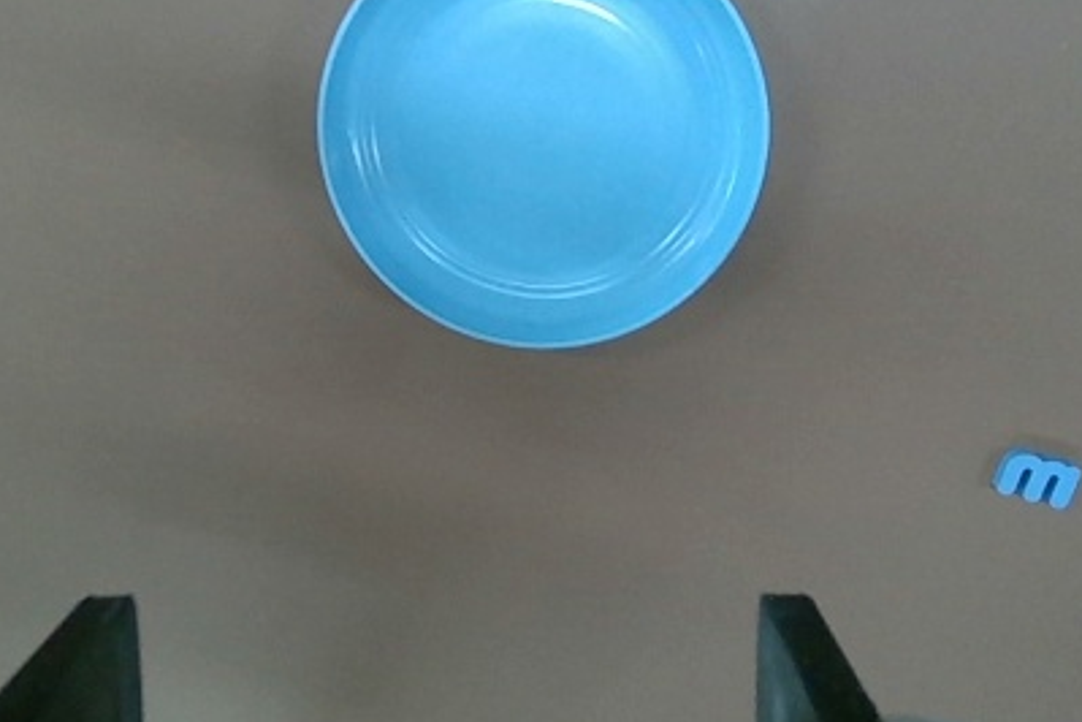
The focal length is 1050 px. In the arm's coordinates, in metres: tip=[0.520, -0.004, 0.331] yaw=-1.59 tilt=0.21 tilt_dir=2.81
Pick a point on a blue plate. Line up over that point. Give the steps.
Blue plate: pixel (543, 107)
Going straight down, the gripper lands at: (542, 148)
Gap right in the image ~ 0.001 m
Gap up in the image ~ 0.019 m
Image right, in the arm's axes = (cos(yaw), sin(yaw)) = (cos(-1.59), sin(-1.59)) = (-0.019, -1.000)
Image up, in the arm's axes = (-sin(yaw), cos(yaw)) = (1.000, -0.019)
Move = gap right * image right + gap up * image up = 0.001 * (-0.019, -1.000) + 0.019 * (1.000, -0.019) = (0.019, -0.001) m
New position = tip + move = (0.520, -0.004) + (0.019, -0.001) = (0.539, -0.005) m
Length of the move = sqrt(0.019**2 + (-0.001)**2) = 0.019 m
Lined up before the move (within 0.02 m)? 0.019 < 0.02, so yes
